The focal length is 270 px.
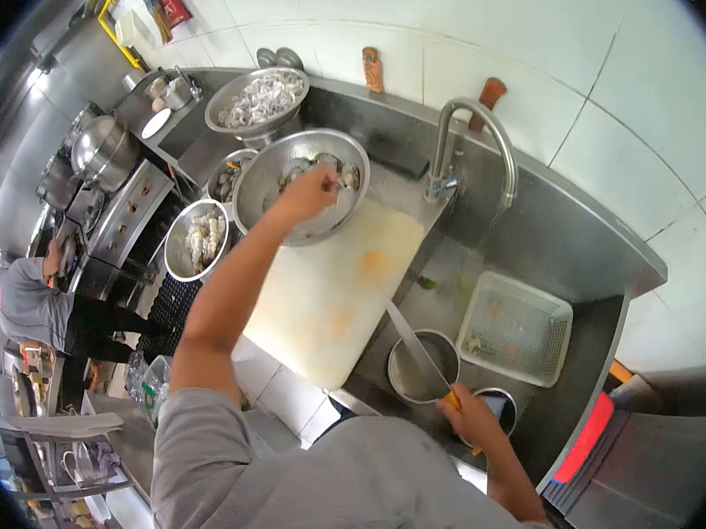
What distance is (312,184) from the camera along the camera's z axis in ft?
1.249

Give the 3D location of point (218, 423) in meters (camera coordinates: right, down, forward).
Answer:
(-0.125, 0.145, 0.196)

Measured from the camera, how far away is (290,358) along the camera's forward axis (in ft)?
1.684

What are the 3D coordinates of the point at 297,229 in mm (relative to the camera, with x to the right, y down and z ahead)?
(-114, -72, 551)

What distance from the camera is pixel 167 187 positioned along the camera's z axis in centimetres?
131.5

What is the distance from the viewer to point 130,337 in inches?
63.95

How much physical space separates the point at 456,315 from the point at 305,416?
3.272 feet

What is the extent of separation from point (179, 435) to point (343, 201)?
0.513 meters

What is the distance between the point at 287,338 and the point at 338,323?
0.364ft

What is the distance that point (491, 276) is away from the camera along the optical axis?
76.9cm

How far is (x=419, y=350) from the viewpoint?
44.3 centimetres

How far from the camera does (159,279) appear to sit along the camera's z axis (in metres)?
1.639

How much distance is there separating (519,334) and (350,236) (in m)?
0.587

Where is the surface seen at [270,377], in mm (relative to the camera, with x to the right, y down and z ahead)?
(-430, 587, 1281)

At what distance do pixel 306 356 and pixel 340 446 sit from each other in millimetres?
218

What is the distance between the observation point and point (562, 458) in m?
0.334

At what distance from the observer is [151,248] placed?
1.546 m

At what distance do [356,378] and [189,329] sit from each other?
0.622 meters
